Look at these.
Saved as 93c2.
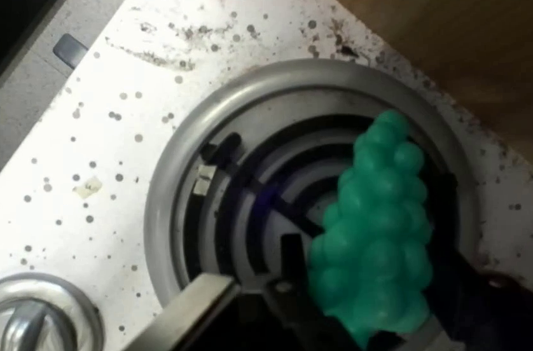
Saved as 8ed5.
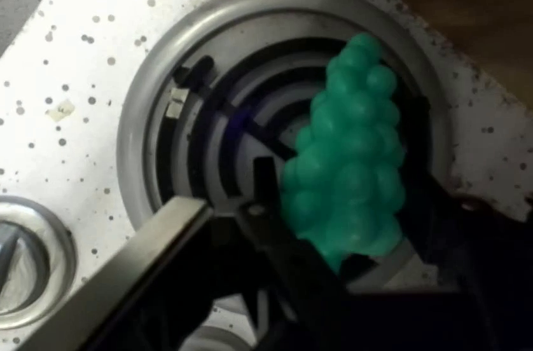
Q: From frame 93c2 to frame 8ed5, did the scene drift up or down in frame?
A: up
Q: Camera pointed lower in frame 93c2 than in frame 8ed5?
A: no
